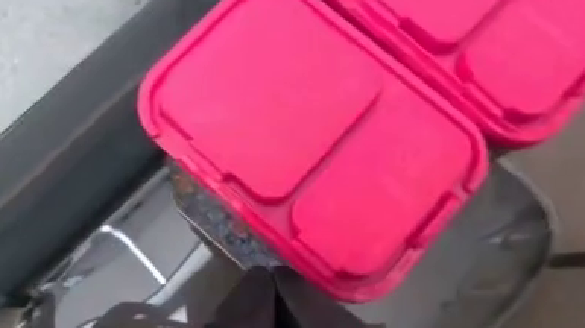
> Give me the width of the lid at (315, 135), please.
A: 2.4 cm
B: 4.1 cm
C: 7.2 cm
B
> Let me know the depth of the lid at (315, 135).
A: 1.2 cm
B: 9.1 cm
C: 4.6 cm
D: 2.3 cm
B
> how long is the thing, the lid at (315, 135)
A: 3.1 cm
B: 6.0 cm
B
